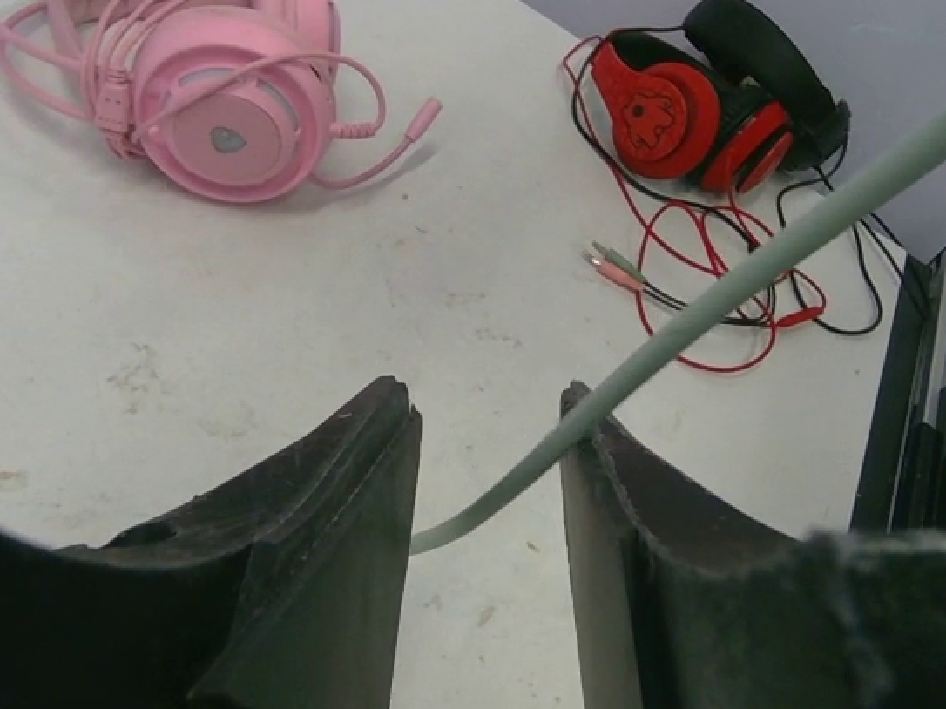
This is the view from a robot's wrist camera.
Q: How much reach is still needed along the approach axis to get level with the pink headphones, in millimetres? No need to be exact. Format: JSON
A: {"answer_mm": 261}
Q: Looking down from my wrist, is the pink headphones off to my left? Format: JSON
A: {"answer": true}
